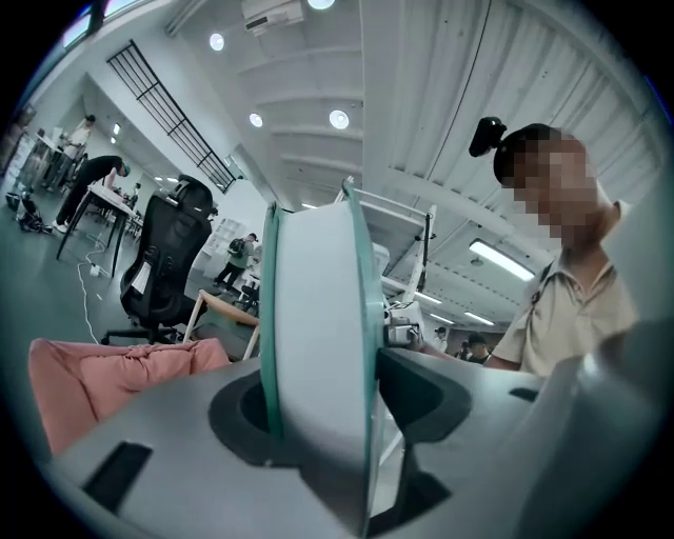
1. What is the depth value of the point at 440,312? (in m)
4.64 m
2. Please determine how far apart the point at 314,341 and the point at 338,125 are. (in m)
4.56 m
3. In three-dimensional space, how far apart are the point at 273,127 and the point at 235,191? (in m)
2.50 m
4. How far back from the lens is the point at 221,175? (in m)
4.51 m
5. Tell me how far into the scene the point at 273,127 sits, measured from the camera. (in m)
3.57 m
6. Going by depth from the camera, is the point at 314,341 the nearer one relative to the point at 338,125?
Yes
